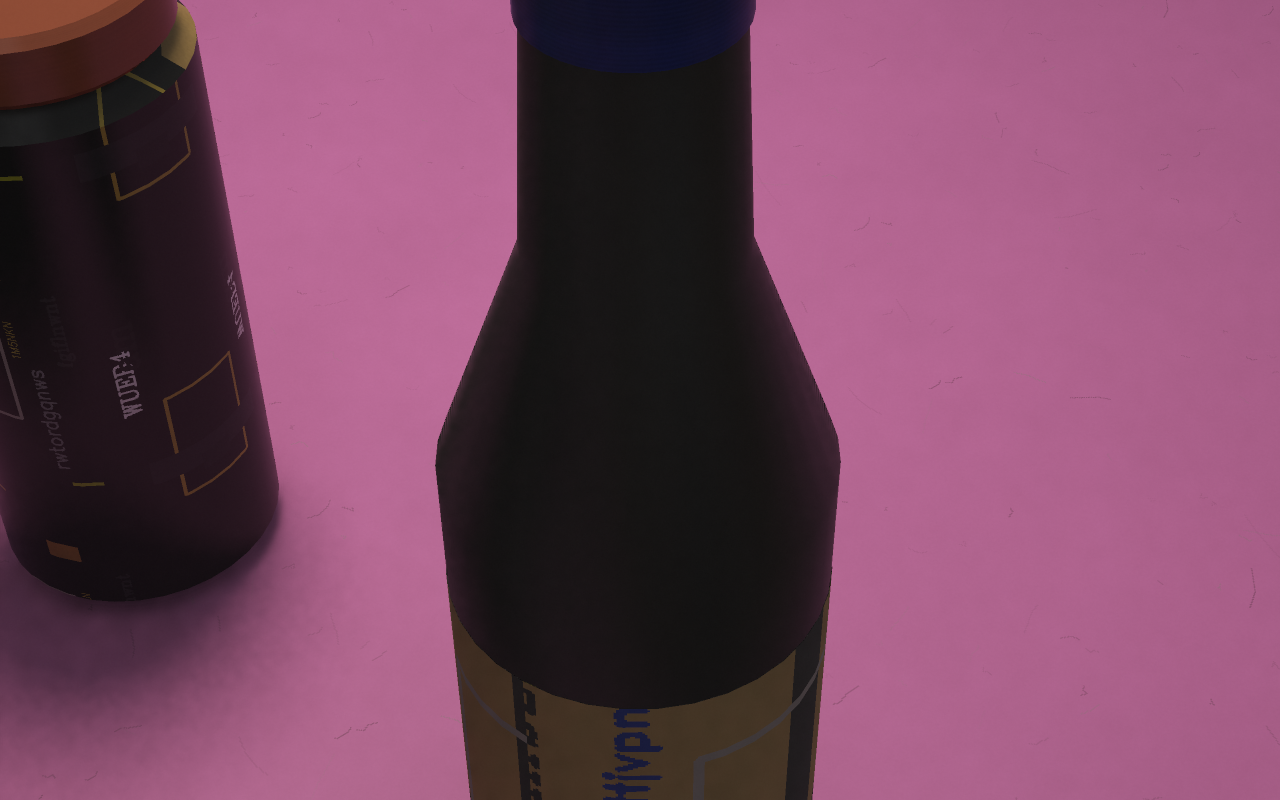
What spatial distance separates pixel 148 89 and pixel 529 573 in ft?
0.497

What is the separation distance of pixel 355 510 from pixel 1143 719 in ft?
0.620

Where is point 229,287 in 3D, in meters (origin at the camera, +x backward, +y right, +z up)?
(-0.422, -0.087, 0.024)

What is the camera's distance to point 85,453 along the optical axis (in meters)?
0.418

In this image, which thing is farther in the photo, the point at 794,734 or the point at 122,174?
the point at 122,174

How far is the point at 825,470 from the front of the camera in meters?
0.285

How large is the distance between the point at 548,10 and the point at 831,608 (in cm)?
24.8

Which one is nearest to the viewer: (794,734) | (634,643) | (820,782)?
(634,643)

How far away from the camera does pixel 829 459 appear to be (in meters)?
0.287

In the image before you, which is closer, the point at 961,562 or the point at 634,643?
the point at 634,643

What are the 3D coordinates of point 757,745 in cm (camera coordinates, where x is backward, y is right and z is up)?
(-30.4, 1.8, -5.3)

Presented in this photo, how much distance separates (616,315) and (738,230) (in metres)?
0.019

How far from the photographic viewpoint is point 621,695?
0.939 feet

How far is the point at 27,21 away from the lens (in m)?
0.359

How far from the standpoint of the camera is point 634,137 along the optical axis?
0.239 meters

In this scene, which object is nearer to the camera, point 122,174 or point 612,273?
point 612,273

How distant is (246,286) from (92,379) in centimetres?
13.9

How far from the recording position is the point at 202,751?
42.6 centimetres

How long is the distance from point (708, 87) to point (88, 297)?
19.3cm

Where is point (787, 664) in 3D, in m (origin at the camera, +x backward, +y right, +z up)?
(-0.296, 0.022, -0.039)

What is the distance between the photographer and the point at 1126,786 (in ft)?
1.370

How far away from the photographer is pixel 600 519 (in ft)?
0.880

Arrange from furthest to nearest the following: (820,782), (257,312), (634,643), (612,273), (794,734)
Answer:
(257,312), (820,782), (794,734), (634,643), (612,273)
